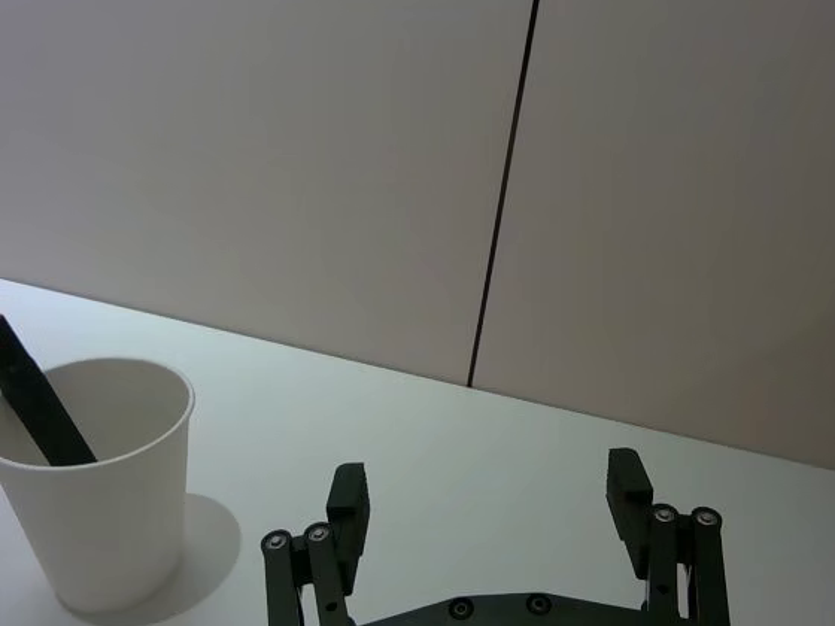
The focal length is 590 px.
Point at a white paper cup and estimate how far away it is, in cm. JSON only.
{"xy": [100, 523], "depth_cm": 26.7}
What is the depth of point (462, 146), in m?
0.440
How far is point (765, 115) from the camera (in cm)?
38.3
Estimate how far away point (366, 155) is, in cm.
45.8
